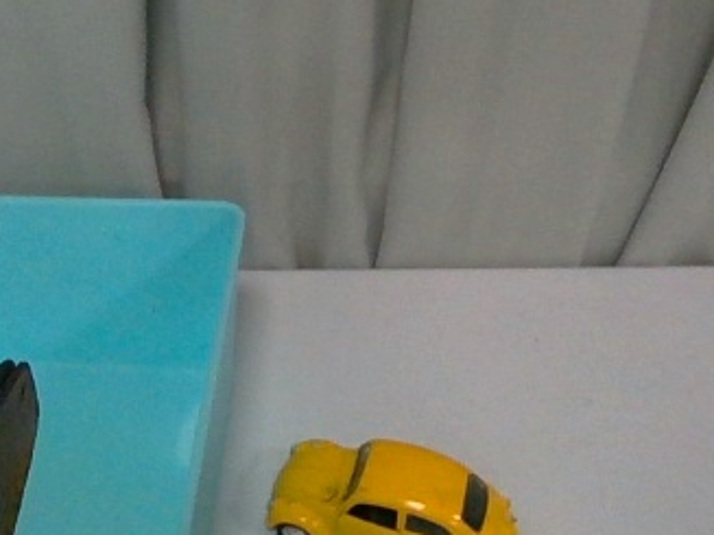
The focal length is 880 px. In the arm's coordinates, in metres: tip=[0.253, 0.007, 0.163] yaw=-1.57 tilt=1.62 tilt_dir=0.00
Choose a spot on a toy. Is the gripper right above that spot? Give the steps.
Toy: at (394, 512)
Spot straight below the gripper: below the picture
Error right in the picture ≈ 0.037 m
Error up in the picture ≈ 0.169 m
Picture right, in the arm's axes = (cos(yaw), sin(yaw)) = (cos(-1.57), sin(-1.57)) = (0.001, -1.000)
Picture up, in the arm's axes = (-sin(yaw), cos(yaw)) = (1.000, 0.001)
Move = error right × picture right + error up × picture up = 0.037 × (0.001, -1.000) + 0.169 × (1.000, 0.001) = (0.169, -0.037) m
Target = tip + move = (0.253, 0.007) + (0.169, -0.037) = (0.422, -0.030) m
Length of the move = √(0.169² + (-0.037)²) = 0.173 m
Lined up (within 0.02 m)? 0.173 ≥ 0.02, so no
